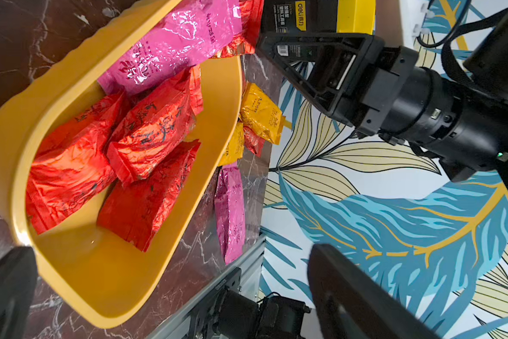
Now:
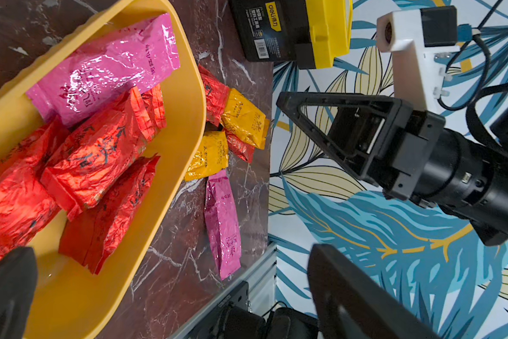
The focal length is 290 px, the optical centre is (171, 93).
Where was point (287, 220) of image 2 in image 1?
[279, 215]
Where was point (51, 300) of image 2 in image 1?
[94, 269]
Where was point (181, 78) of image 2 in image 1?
[223, 67]
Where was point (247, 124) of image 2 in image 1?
[264, 120]
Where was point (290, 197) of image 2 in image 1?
[285, 192]
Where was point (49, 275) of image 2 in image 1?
[88, 245]
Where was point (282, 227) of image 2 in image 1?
[273, 220]
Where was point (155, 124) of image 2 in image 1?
[191, 108]
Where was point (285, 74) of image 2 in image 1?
hidden
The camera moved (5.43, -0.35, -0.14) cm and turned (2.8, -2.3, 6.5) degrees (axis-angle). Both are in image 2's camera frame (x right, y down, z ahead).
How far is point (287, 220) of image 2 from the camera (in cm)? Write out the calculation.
Same point in image 1: (279, 215)
Lens distortion: small, but non-square pixels can throw off triangulation
Estimated depth ≈ 74.1 cm
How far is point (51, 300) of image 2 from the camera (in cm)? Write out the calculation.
Same point in image 1: (94, 269)
Lens distortion: small, but non-square pixels can throw off triangulation
Estimated depth ≈ 21.3 cm
